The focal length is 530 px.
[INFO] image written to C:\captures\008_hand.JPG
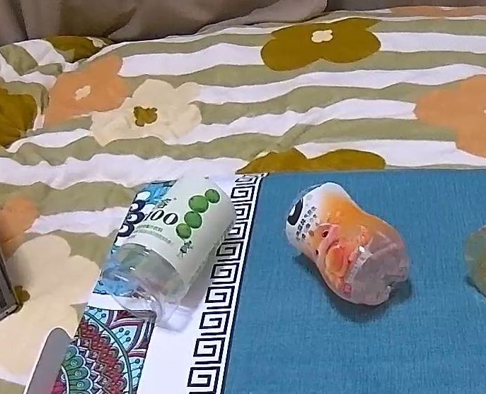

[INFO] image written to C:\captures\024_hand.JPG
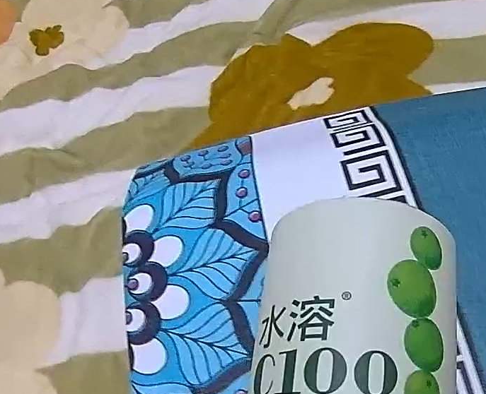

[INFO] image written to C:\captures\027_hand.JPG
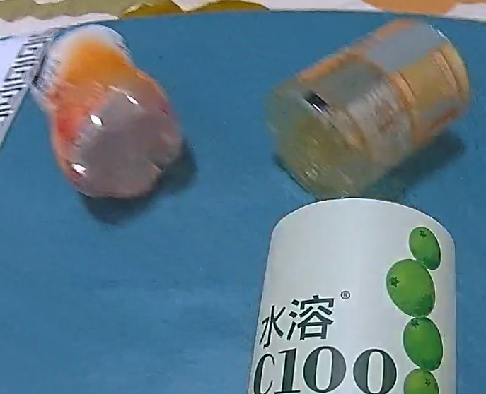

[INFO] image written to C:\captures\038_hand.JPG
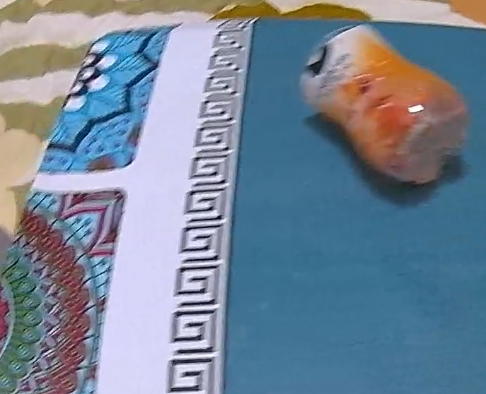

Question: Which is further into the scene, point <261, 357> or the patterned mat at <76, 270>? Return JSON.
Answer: {"result": "patterned mat at <76, 270>"}

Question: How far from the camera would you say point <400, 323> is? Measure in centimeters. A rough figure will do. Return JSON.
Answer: {"result_cm": 24}

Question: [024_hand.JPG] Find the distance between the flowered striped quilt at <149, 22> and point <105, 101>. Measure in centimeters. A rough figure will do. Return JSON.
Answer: {"result_cm": 16}

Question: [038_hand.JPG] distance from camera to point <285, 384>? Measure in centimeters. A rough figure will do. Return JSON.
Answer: {"result_cm": 23}

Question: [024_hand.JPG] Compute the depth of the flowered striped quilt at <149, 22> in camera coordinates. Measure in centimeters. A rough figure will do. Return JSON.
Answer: {"result_cm": 69}

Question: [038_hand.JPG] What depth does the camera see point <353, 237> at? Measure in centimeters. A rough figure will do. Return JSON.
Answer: {"result_cm": 27}

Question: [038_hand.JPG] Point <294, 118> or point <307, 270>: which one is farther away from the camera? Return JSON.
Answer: {"result": "point <294, 118>"}

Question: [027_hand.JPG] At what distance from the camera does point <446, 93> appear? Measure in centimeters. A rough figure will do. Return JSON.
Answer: {"result_cm": 22}

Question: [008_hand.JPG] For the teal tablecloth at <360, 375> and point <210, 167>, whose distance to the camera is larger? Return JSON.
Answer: {"result": "point <210, 167>"}

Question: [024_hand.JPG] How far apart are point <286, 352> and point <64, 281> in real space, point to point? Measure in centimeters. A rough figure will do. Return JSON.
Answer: {"result_cm": 40}

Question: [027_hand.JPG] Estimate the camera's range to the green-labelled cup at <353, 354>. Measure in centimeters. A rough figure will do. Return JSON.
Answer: {"result_cm": 12}

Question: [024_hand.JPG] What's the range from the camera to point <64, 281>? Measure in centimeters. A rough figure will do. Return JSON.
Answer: {"result_cm": 48}

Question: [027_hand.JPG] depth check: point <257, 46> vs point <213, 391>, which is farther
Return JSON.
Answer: {"result": "point <257, 46>"}

